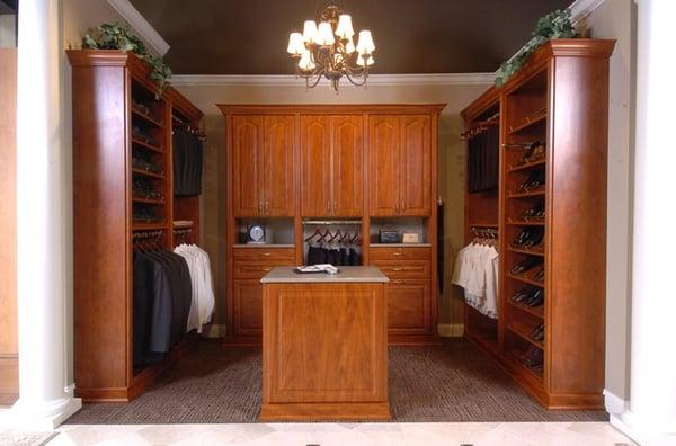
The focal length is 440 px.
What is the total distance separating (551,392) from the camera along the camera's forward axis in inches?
123

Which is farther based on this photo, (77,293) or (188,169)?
(188,169)

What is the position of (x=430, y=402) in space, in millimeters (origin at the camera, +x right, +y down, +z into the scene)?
(703, 1359, 3332)

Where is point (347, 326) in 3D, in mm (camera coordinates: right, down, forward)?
(65, 695, 2971)

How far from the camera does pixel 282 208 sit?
4.84 m

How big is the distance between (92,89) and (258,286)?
2501mm

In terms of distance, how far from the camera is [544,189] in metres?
3.39

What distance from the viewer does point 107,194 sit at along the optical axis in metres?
3.26

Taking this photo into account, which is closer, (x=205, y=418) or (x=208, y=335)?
(x=205, y=418)

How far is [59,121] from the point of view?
307 centimetres

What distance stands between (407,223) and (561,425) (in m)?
2.84

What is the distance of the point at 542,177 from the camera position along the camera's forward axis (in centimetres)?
376

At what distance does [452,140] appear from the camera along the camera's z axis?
5.36 metres

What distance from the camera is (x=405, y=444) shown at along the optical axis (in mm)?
2695

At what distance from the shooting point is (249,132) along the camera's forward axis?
4.81m

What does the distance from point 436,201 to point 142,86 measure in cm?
308

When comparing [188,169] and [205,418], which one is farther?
[188,169]

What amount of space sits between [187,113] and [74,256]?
2.06 meters

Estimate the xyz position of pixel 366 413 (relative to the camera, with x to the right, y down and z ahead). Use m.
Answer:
(0.20, 1.30, 3.01)

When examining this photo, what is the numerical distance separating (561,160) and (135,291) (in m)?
3.36

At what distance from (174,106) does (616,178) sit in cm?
384
